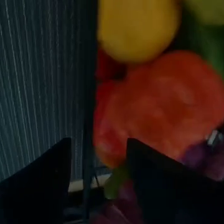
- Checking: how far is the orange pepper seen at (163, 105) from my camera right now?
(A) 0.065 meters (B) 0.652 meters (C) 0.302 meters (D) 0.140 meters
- (D) 0.140 meters
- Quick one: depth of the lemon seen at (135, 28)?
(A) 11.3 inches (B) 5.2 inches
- (B) 5.2 inches
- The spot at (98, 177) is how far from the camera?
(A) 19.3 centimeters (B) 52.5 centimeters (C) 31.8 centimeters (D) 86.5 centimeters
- (C) 31.8 centimeters
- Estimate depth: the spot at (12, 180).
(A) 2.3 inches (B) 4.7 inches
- (A) 2.3 inches
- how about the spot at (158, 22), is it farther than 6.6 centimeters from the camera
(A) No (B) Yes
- (B) Yes
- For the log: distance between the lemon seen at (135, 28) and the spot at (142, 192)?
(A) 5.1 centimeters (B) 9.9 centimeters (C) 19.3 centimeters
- (B) 9.9 centimeters
